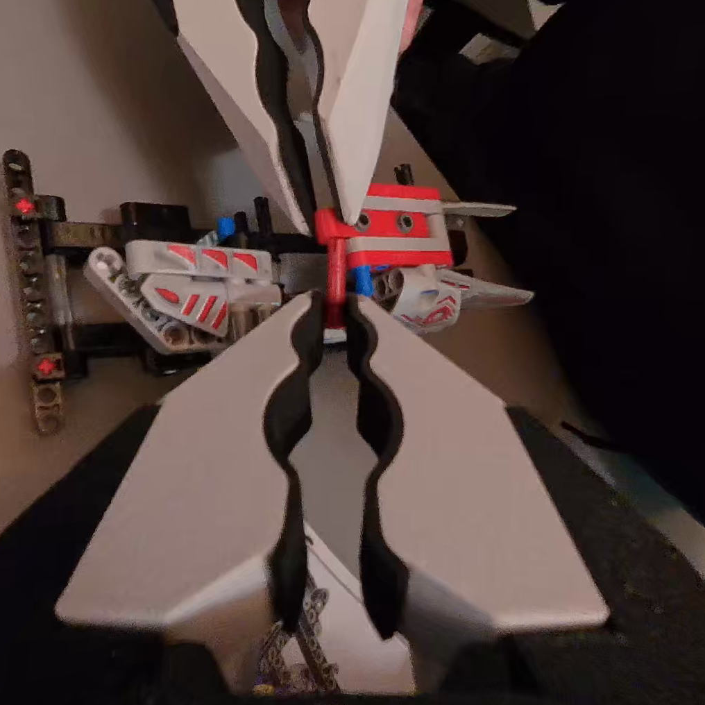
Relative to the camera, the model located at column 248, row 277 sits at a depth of 0.148 m.
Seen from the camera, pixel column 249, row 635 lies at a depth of 0.070 m.
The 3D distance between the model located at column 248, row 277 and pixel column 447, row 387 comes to 0.069 m.
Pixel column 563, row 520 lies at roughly 0.077 m from the camera.
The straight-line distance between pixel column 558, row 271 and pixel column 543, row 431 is 0.276 m.
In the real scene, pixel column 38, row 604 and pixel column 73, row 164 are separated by 0.181 m, point to point.
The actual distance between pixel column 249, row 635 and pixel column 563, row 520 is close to 0.044 m.
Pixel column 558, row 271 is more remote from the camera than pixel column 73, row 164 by 0.143 m.
